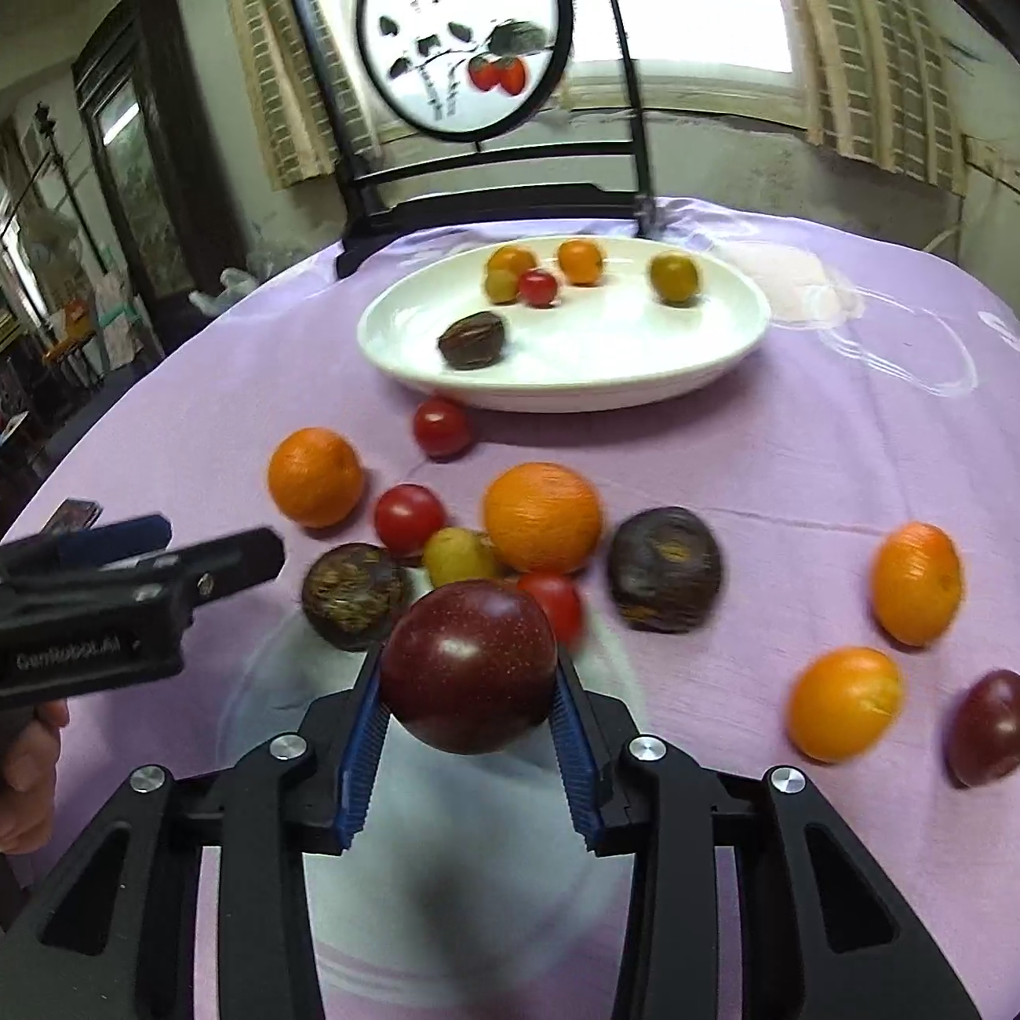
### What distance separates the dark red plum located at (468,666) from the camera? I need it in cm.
9.8 centimeters or so.

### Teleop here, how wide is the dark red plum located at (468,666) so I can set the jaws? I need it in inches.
Around 1.6 inches across.

